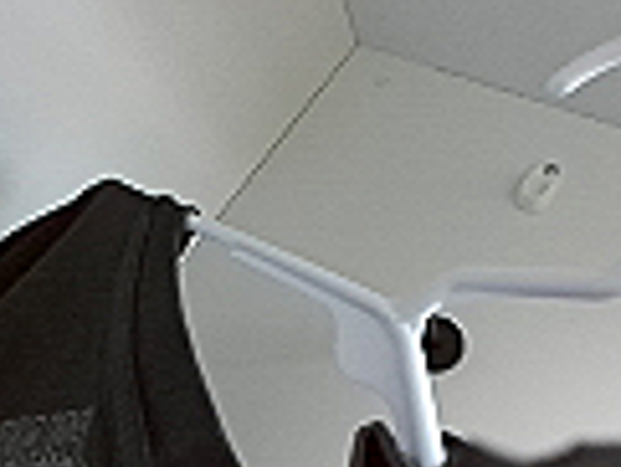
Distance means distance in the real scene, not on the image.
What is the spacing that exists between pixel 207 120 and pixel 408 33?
8.15 inches

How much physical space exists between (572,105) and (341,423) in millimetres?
320

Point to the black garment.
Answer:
(43,356)

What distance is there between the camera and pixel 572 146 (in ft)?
1.238

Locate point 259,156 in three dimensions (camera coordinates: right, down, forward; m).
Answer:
(-0.050, -0.075, 0.452)

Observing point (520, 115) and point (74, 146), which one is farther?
point (520, 115)

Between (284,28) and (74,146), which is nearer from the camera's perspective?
(74,146)

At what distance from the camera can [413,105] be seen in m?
0.437

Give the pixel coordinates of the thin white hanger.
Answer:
(402, 315)

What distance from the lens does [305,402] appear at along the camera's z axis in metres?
0.356

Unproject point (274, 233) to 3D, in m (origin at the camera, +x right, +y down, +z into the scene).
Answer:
(-0.033, 0.000, 0.426)

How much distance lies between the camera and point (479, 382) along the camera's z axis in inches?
12.85

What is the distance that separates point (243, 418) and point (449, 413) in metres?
0.159

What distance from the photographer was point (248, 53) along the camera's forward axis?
0.397 m

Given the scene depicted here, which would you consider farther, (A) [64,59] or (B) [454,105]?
(B) [454,105]

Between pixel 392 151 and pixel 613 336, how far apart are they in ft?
0.743

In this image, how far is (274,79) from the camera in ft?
1.405

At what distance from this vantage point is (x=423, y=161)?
0.409 meters

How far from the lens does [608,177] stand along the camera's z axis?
0.359m
